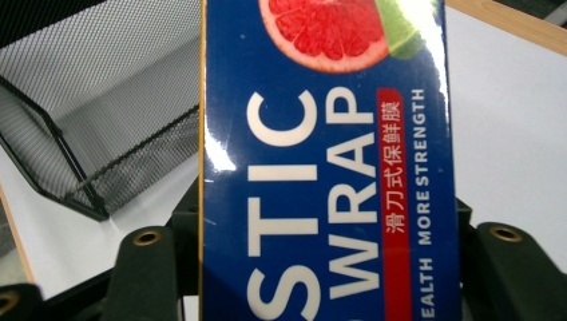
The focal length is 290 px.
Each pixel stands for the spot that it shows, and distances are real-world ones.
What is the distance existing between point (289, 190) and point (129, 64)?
0.370m

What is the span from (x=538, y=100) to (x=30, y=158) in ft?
1.414

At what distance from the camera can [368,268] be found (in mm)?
65

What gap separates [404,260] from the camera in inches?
2.55

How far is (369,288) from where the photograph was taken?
6.4 centimetres

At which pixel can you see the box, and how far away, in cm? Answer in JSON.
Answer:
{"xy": [330, 174], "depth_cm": 6.7}

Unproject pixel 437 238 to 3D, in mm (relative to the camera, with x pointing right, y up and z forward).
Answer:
(35, -18, 65)

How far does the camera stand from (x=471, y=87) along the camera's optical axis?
0.287 metres

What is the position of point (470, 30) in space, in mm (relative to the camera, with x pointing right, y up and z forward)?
(212, 148, 327)

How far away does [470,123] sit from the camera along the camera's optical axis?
0.878 feet

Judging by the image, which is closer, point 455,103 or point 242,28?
point 242,28

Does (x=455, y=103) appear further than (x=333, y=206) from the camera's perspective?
Yes

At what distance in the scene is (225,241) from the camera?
6.6cm

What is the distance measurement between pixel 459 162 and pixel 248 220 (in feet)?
0.798

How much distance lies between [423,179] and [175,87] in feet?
1.045

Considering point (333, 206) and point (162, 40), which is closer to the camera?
point (333, 206)

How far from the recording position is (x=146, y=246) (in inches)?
2.59

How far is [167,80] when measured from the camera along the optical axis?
1.106ft
